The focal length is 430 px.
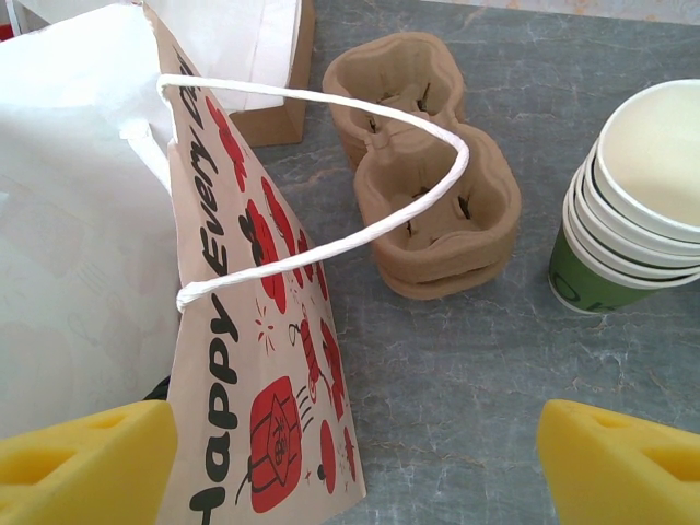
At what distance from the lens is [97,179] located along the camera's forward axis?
252 millimetres

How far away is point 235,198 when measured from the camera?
0.599 feet

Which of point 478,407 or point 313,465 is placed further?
point 478,407

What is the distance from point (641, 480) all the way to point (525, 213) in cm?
35.5

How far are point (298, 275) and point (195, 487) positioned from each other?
181 millimetres

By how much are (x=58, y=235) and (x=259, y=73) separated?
277 millimetres

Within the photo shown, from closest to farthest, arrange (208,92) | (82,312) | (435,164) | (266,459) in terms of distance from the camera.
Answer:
(266,459), (208,92), (82,312), (435,164)

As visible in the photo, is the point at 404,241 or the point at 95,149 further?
the point at 404,241

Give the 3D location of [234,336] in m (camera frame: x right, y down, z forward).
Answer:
(-0.039, 0.025, 0.140)

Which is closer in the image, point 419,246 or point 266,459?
point 266,459

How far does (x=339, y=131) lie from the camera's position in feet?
1.129

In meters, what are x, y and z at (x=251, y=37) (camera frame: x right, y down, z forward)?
(-0.113, -0.242, 0.465)

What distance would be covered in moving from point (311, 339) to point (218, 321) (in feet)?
0.446

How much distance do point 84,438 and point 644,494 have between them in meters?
0.089

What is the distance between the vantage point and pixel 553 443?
0.285 ft

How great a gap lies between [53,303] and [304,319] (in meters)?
0.137

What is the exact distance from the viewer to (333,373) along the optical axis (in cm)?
30.8

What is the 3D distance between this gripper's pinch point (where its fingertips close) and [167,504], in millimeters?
46

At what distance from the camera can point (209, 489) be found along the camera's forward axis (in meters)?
0.109

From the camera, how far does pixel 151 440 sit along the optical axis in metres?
0.084

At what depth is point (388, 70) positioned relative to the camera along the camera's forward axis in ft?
1.219

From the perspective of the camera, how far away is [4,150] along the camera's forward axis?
211mm

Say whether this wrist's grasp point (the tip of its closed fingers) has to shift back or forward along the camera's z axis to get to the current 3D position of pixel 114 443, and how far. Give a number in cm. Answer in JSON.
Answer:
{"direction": "back", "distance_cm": 2.1}

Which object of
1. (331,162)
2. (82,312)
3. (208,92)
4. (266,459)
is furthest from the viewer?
(331,162)

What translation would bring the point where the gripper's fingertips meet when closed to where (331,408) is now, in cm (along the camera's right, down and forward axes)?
(-1.5, 6.0, 17.8)

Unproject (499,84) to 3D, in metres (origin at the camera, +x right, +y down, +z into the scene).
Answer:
(0.154, -0.186, 0.453)

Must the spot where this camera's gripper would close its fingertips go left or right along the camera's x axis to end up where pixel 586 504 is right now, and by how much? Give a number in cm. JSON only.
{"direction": "right", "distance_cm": 4.1}
